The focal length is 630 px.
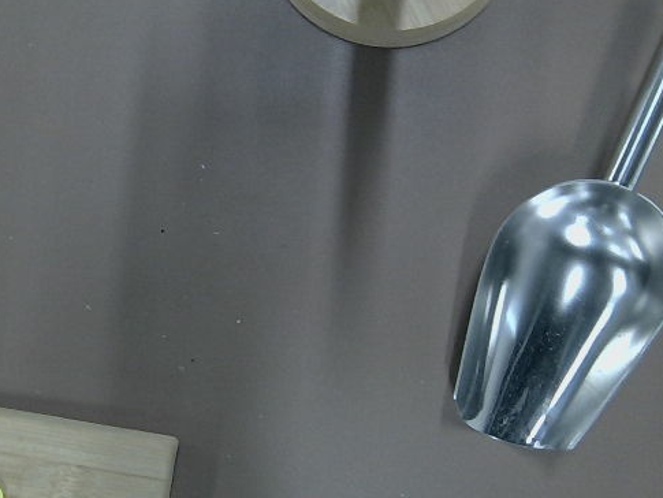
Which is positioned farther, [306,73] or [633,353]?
[306,73]

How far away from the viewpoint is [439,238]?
364mm

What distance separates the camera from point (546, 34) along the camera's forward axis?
1.242 feet

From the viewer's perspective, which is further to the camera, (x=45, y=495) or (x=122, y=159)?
(x=122, y=159)

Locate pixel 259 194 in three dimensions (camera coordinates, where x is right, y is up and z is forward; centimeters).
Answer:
(-4.1, 3.1, 36.0)

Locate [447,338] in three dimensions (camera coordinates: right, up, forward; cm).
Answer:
(6.6, -5.1, 36.0)

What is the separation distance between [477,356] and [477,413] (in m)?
0.03

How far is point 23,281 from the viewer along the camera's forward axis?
1.139ft

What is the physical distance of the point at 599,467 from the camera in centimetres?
35.8

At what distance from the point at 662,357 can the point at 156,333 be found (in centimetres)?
28.8

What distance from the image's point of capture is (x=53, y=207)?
352 mm

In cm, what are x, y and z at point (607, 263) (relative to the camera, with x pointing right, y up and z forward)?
(14.1, -0.8, 32.9)

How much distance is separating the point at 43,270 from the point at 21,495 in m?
0.12

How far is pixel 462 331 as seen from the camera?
0.36m

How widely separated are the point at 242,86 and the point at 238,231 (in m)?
0.08

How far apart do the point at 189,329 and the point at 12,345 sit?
0.10 meters

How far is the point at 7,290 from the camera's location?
346 millimetres

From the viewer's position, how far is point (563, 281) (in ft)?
1.09

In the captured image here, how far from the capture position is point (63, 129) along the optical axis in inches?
14.04

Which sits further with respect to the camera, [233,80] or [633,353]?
[233,80]

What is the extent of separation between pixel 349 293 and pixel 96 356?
0.481ft
